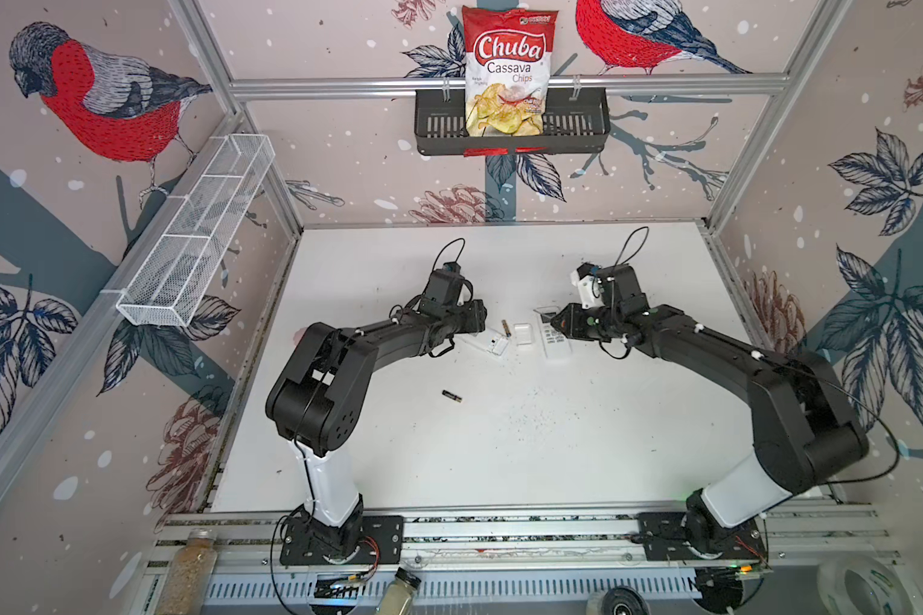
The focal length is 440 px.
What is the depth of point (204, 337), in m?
0.90
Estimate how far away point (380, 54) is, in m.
0.93
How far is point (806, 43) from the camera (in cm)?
87.7
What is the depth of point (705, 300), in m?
1.14
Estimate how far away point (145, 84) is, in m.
0.75
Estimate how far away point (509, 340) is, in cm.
99.8
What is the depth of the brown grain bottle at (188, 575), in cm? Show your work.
Opposite edges: (167, 568), (210, 582)
Physical size ≈ 6.7 cm
Apparent size = √((210 − 167)² + (582 − 568)²) = 45 px
Distance = focal length × physical size / apparent size = 440 × 6.7 / 45 = 65.5 cm
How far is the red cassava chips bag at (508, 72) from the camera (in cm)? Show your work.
Opposite edges: (466, 72), (550, 72)
Physical size ≈ 16.6 cm
Apparent size = 550 − 466 = 84 px
Distance = focal length × physical size / apparent size = 440 × 16.6 / 84 = 87.0 cm
